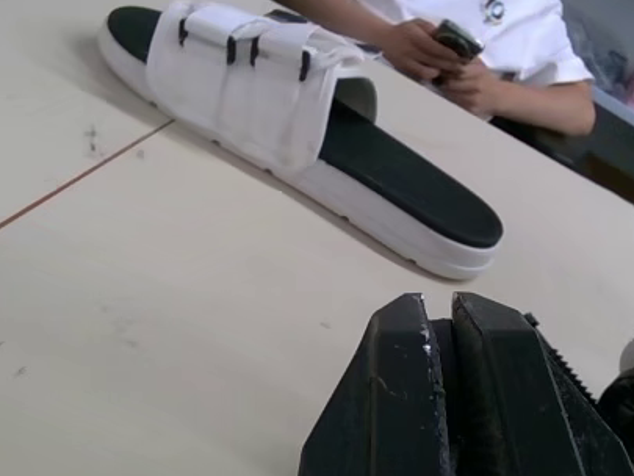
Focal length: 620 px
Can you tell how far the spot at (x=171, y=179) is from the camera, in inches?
12.4
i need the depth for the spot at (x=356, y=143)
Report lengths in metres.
0.368
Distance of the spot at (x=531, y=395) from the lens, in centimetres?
6.6
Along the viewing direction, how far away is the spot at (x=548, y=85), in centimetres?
111.4
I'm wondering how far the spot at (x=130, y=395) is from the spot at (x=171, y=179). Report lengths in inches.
5.4
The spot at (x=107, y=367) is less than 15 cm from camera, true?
nope
